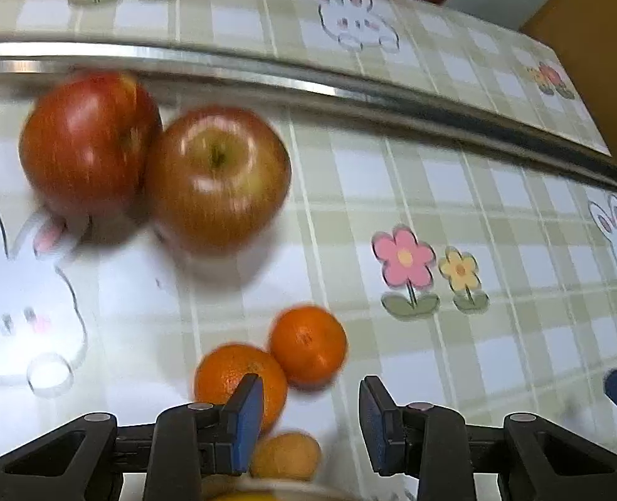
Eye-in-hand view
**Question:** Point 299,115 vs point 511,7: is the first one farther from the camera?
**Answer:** no

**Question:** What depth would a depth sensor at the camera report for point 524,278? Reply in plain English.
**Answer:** 289 millimetres.

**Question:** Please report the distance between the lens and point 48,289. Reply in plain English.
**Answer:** About 174 millimetres.

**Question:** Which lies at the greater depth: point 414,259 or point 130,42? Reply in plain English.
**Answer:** That's point 414,259.

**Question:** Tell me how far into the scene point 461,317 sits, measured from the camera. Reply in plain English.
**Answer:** Estimated at 254 millimetres.

